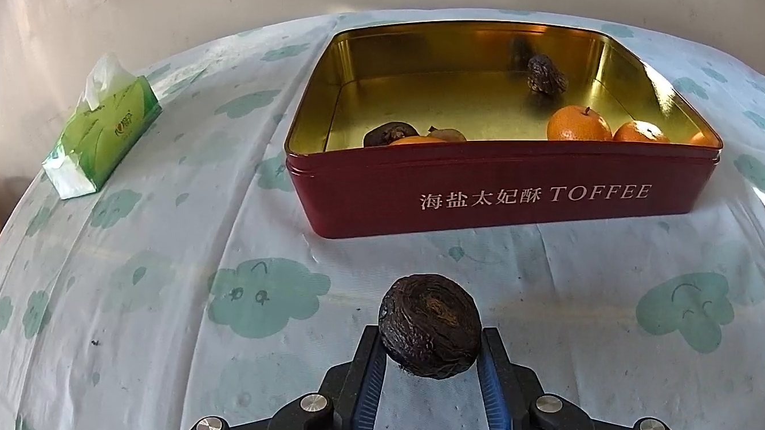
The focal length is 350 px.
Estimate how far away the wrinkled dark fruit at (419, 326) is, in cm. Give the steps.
Actual size ≈ 3.3 cm
Edge pixels: (378, 326), (480, 326)
Size in pixels = 480 − 378 = 102 px
Distance from the camera = focal length × actual size / size in pixels = 350 × 3.3 / 102 = 11.3 cm
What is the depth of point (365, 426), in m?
0.080
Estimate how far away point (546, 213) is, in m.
0.169
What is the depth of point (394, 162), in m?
0.141
